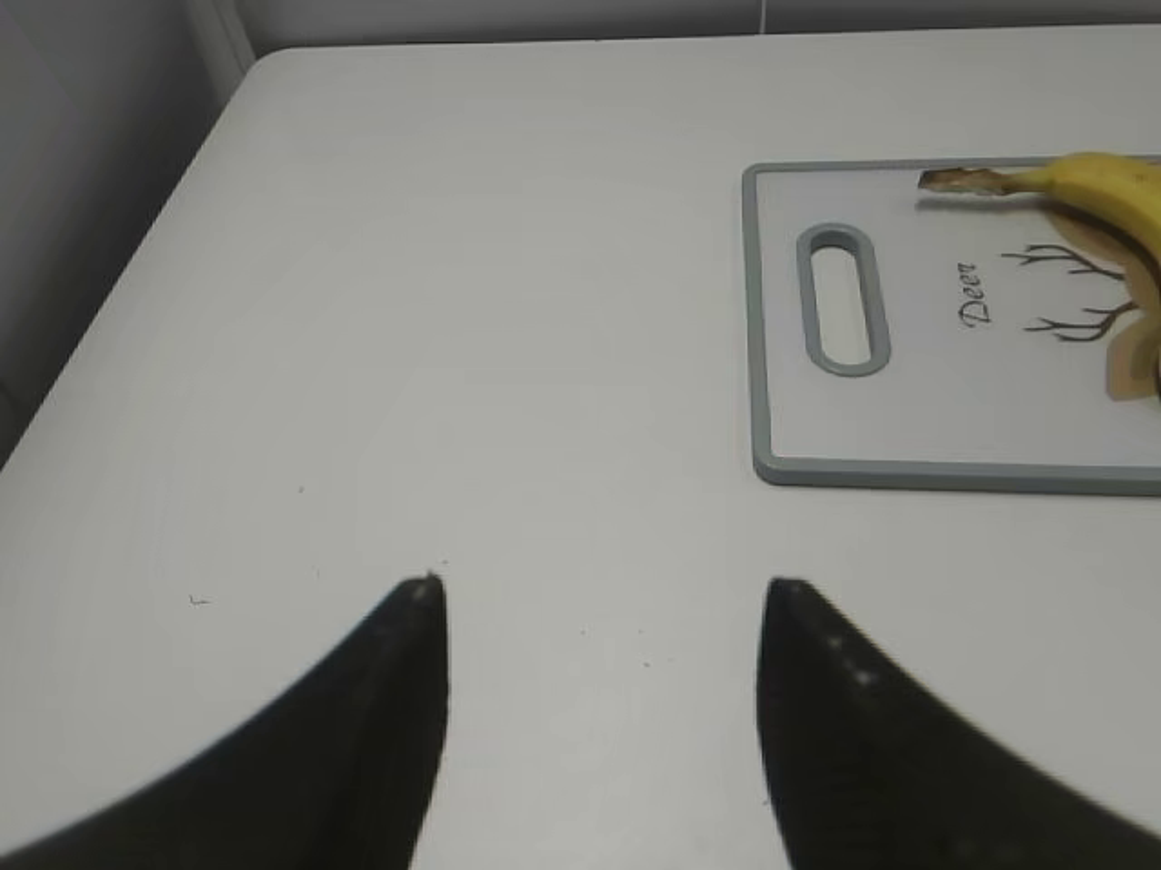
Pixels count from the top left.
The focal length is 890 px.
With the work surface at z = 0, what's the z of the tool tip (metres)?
approximately 0.22m
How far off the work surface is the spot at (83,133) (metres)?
approximately 0.03m
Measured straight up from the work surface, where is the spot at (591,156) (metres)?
approximately 0.00m
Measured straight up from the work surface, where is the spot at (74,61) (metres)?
approximately 0.07m
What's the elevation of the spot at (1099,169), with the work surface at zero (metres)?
approximately 0.03m
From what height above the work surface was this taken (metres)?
approximately 0.34m
